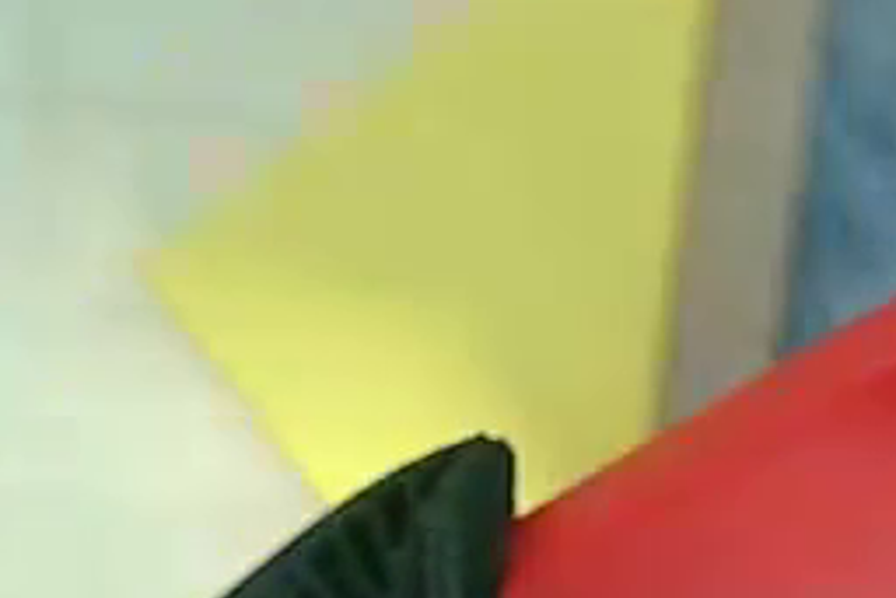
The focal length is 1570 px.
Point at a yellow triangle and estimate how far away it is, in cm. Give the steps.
Location: (446, 264)
Edges: (432, 45), (671, 333)
Span in the image = sqrt((671 - 432)^2 + (333 - 45)^2) = 374 px
Actual span: about 3.4 cm
Distance = focal length * actual span / span in the image = 1570 * 3.4 / 374 = 14.3 cm
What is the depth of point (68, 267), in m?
0.15
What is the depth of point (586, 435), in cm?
14.7
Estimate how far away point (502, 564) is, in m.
0.11
